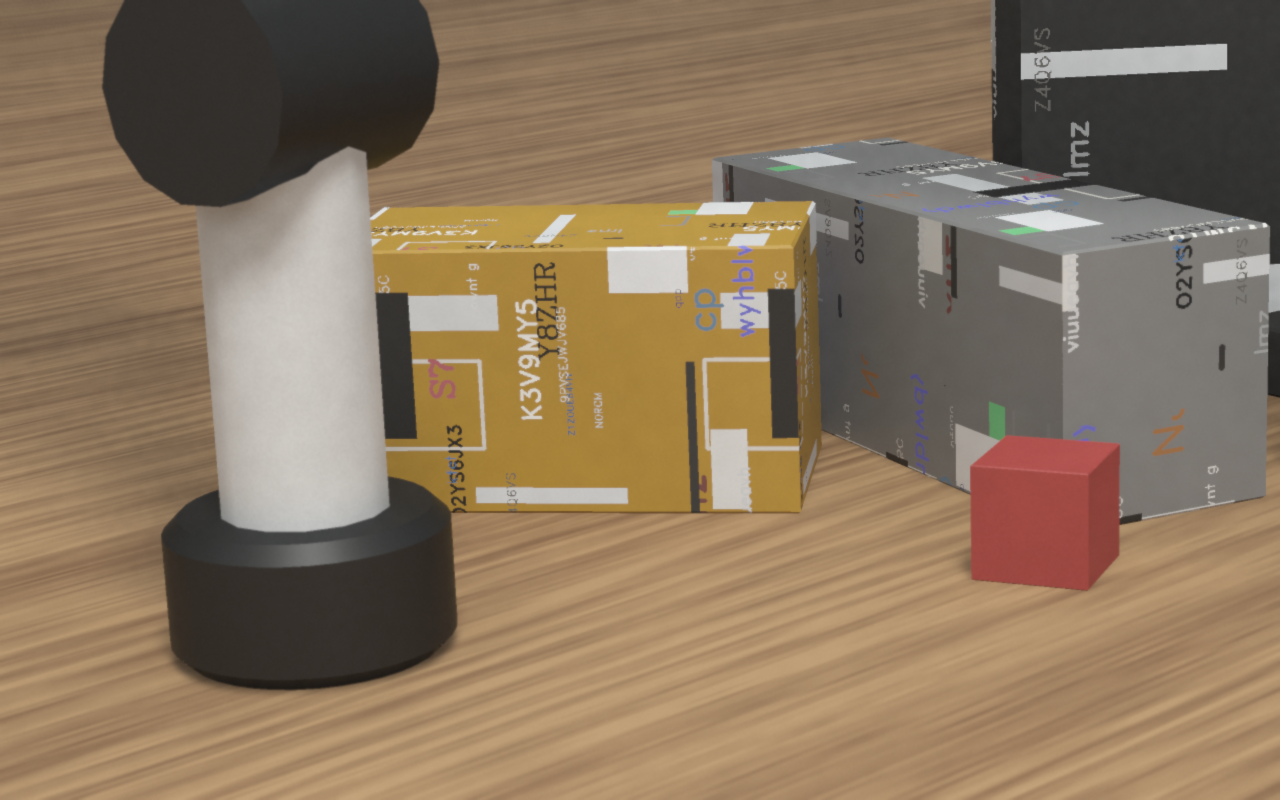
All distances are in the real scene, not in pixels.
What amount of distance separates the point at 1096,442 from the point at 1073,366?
0.024 metres

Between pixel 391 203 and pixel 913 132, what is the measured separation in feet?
0.998

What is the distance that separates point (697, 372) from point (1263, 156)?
22.9cm

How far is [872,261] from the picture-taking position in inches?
30.73

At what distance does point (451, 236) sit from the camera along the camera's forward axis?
755mm

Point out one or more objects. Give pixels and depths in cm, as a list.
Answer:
- cube (1045, 512): 66.4 cm

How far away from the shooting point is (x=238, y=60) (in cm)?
58.2

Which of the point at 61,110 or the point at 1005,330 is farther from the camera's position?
the point at 61,110

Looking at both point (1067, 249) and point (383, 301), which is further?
point (383, 301)

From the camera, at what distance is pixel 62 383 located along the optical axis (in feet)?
3.052

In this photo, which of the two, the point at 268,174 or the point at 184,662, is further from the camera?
the point at 184,662

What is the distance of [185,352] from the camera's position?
3.182 ft

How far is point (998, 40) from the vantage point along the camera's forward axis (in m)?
0.878

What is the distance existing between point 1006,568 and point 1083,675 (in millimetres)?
69

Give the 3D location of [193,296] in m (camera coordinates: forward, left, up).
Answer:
(1.069, 0.178, 0.041)

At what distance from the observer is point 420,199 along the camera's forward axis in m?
1.271

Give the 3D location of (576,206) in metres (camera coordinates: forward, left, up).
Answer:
(0.794, 0.019, 0.057)

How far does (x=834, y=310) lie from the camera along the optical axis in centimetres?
80.6
